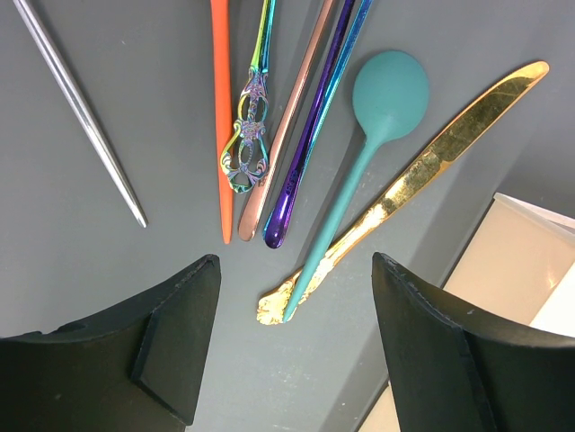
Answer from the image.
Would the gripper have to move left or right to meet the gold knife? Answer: Right.
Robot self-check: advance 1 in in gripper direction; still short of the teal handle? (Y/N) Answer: Y.
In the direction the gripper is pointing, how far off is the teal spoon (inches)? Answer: About 3.3 in.
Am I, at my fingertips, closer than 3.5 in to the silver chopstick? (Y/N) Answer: N.
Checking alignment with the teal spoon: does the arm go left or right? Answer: Right.
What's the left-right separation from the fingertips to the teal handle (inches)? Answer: Right by 0.8 in.
